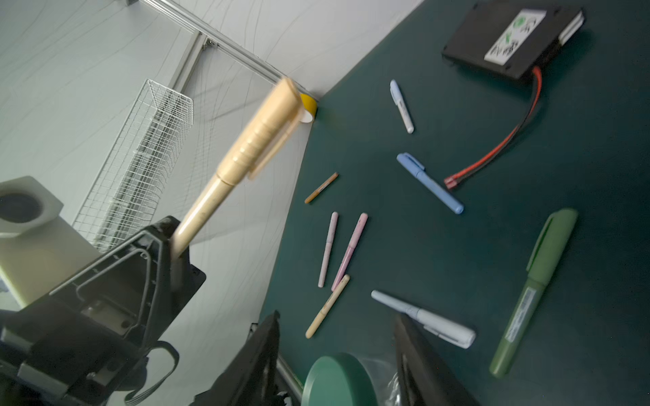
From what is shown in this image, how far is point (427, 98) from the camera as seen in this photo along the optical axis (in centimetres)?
36.7

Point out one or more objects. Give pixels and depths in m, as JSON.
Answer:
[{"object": "capped green pen", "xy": [534, 292], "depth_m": 0.180}]

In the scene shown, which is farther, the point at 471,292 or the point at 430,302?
the point at 430,302

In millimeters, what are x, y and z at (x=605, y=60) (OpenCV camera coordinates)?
(233, -111, 198)

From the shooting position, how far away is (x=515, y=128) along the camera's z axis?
240mm

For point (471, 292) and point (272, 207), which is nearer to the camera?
point (471, 292)

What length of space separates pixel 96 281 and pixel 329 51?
2.271 ft

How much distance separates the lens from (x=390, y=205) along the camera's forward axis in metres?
0.359

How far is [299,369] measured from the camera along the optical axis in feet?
1.375

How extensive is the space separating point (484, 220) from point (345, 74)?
2.067 feet

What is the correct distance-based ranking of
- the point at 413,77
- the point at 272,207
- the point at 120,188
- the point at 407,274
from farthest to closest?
the point at 272,207 > the point at 120,188 > the point at 413,77 > the point at 407,274

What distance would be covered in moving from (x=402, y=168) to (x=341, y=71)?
19.16 inches

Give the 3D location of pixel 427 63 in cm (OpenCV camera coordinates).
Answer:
(15.5, -21.4, 39.5)

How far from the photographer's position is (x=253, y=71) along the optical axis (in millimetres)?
761

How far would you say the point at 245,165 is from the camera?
0.104 m

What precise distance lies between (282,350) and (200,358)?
279 millimetres

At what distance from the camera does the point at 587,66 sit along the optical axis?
20.7 centimetres

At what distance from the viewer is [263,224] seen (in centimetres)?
72.5
